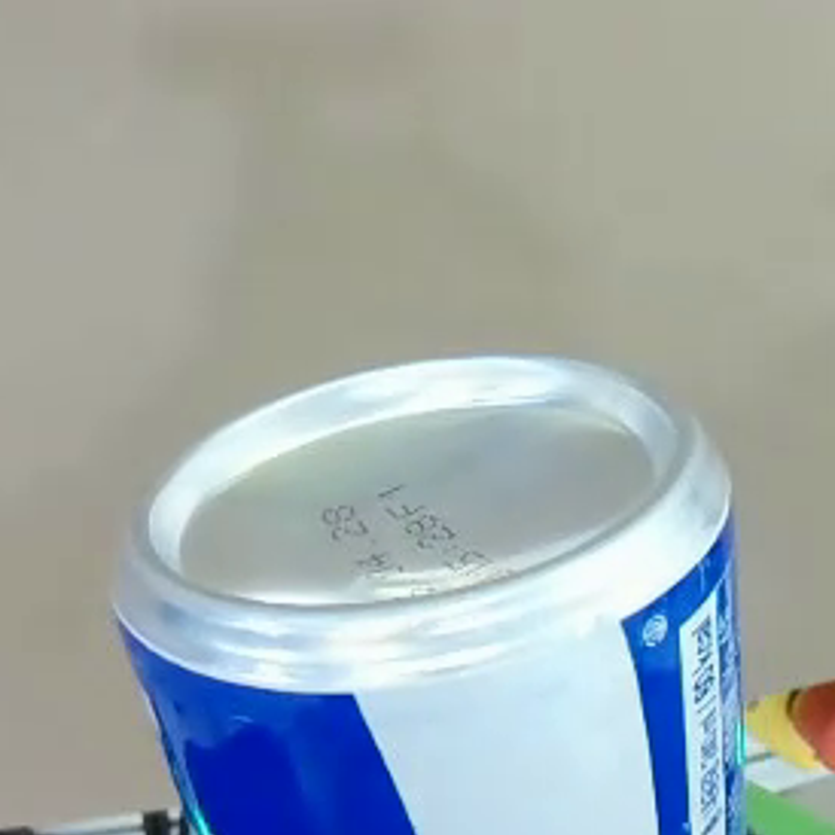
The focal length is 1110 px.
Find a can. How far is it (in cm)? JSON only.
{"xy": [428, 604], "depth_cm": 8.1}
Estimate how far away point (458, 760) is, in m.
0.082
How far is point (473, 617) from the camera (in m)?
0.081
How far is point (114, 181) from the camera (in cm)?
31.2
